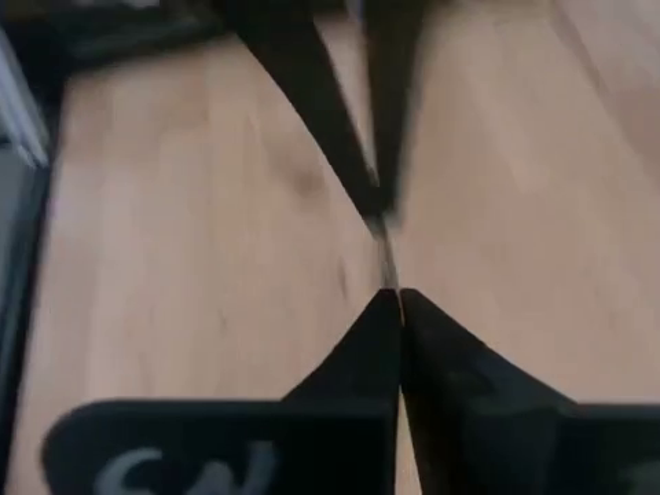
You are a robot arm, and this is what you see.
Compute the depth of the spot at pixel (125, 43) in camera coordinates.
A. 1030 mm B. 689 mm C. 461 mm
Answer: C
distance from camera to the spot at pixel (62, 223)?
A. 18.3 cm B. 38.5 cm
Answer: B
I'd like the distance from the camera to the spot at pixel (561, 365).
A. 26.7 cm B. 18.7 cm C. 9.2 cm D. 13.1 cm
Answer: A
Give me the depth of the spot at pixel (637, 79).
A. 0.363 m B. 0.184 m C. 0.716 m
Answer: A
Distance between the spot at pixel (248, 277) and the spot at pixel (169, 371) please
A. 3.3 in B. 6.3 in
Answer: A
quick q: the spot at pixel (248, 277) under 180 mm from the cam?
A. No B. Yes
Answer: A
